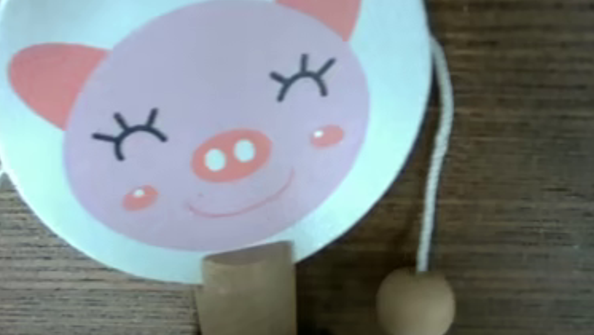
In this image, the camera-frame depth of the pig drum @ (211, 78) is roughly 5.8 cm.
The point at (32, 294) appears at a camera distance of 9.2 cm.
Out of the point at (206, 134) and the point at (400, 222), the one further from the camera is the point at (400, 222).
